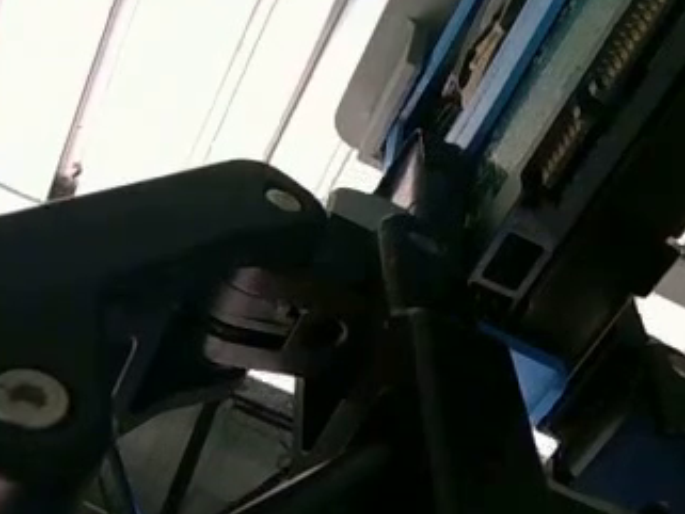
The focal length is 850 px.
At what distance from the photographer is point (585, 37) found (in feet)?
0.37

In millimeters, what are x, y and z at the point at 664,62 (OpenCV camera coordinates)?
(38, -23, 96)

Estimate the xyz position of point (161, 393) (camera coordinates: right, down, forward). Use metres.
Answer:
(-0.021, 0.016, 0.100)

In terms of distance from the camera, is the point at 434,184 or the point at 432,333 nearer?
the point at 432,333

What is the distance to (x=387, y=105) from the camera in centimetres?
26.8

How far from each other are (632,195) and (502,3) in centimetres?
7.9

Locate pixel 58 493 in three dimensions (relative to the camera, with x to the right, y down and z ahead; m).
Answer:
(-0.021, 0.018, 0.067)

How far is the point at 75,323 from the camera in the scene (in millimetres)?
80

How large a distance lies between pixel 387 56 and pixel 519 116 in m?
0.14

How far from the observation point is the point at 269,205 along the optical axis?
109 millimetres

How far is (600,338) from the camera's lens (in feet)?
0.40

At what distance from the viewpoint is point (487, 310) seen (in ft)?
0.37

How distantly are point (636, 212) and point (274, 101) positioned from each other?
0.20 meters

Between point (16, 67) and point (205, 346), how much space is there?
8.87 inches

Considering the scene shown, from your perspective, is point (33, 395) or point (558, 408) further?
point (558, 408)

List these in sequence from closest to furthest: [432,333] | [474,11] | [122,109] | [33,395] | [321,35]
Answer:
[33,395]
[432,333]
[474,11]
[321,35]
[122,109]

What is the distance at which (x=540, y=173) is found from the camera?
11.0cm

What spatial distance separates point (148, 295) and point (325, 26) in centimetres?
20.0

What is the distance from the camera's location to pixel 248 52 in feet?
0.93

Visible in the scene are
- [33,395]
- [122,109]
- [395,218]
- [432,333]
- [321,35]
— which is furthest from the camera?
[122,109]

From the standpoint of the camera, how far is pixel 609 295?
110mm

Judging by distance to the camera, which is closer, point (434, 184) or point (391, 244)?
point (391, 244)
